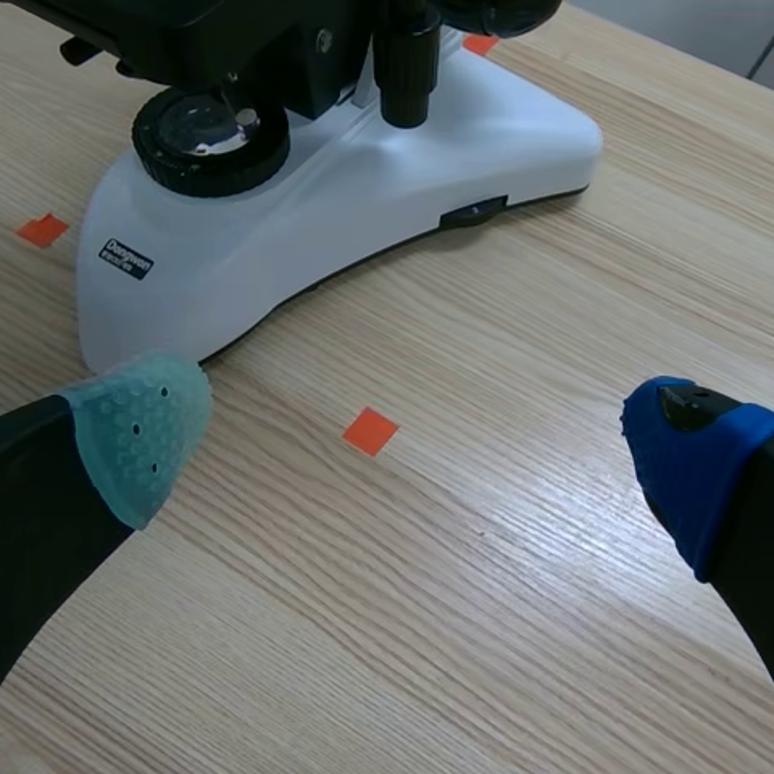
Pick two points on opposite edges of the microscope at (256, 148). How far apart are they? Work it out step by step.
True size ≈ 24.1 cm
Edges: (102, 181), (543, 88)
Size in pixels = sqrt((543 - 102)^2 + (181 - 88)^2) = 451 px
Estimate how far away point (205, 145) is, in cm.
25.9
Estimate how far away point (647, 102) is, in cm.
44.5
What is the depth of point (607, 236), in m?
0.378
